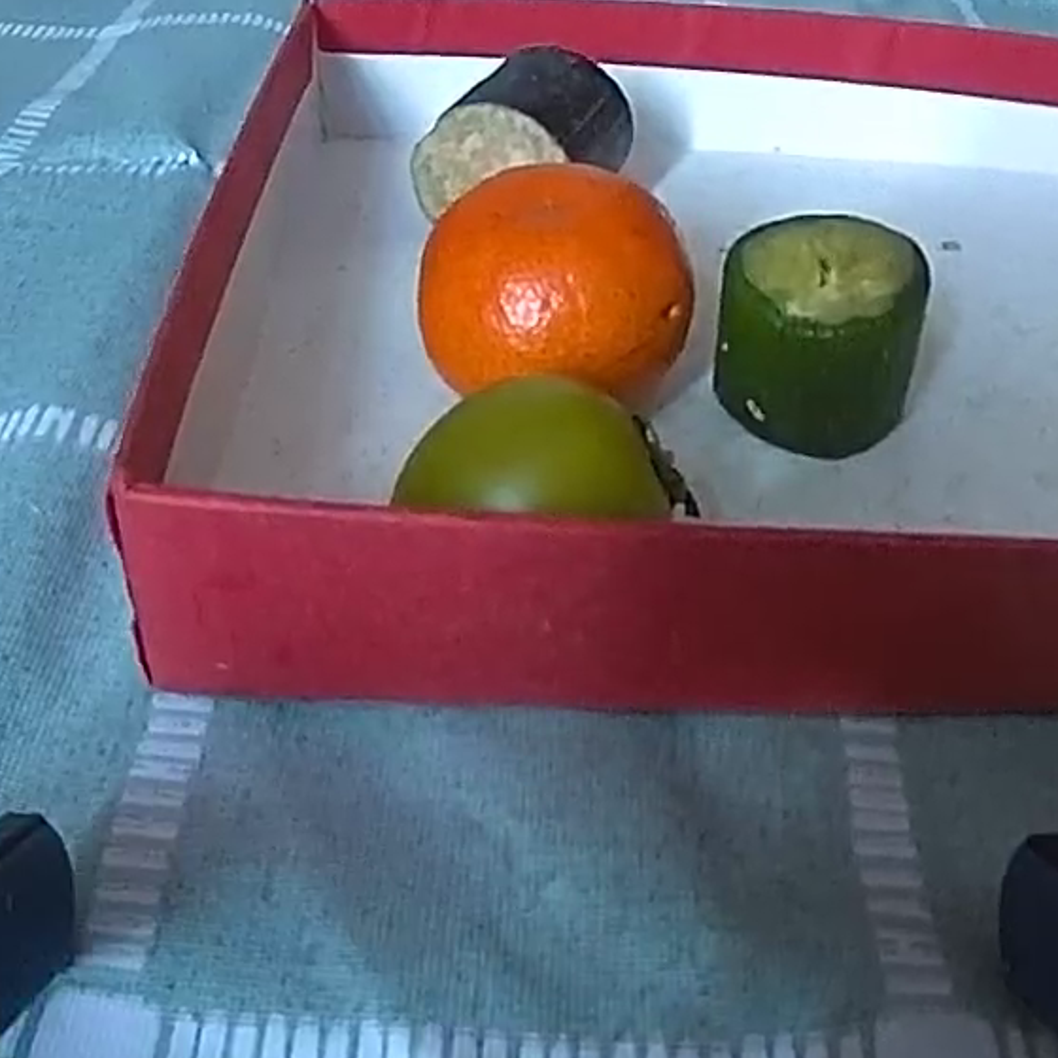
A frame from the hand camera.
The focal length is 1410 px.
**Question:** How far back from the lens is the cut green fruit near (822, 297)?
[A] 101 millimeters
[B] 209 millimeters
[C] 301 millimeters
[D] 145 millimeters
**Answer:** B

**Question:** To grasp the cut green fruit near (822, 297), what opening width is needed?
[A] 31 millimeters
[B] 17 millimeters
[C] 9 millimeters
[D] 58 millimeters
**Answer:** A

